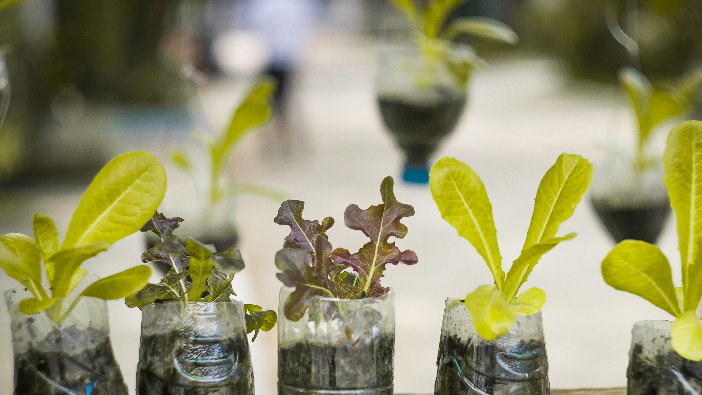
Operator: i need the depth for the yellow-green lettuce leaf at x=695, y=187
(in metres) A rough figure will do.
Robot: About 0.71 metres.
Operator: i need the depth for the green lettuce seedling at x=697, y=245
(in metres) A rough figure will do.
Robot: About 0.71 metres.
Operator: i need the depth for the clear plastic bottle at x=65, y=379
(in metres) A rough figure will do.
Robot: About 0.68 metres.
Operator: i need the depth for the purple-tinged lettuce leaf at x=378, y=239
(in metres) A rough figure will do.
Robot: About 0.72 metres.
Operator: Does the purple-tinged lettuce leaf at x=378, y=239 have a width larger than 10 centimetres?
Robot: Nope
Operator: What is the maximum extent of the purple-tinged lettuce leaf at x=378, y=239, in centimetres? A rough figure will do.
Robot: Approximately 8 centimetres.
